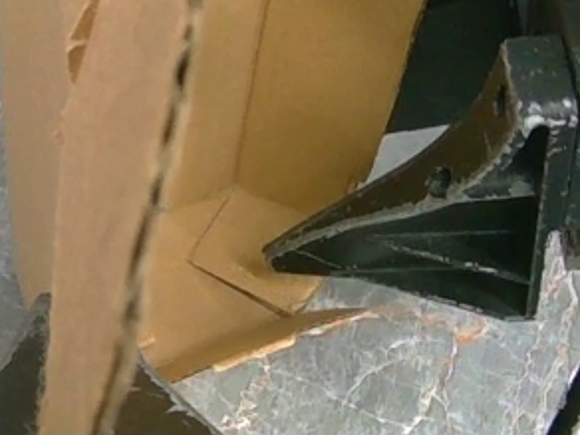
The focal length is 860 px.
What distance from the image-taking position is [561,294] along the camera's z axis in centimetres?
37.3

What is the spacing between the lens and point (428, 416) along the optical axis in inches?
12.77

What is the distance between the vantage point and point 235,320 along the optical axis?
0.308m

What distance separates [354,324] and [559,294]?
9.2 centimetres

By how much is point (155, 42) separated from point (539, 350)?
1.017 ft

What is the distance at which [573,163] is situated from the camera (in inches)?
8.28

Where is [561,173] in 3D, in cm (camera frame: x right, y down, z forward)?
(5.9, -1.0, 21.3)

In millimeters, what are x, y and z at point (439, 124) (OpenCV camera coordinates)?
(48, -32, 310)

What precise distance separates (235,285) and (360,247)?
5.8 centimetres

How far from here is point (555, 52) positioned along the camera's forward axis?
0.201 meters

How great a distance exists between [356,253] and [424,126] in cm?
6.4

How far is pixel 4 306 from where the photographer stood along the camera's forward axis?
28.2 cm

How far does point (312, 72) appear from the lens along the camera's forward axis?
0.274m

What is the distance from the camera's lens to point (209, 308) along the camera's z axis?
303 millimetres

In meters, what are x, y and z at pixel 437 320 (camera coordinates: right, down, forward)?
(0.053, 0.039, 0.346)

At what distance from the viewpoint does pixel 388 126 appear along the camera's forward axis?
31.1cm
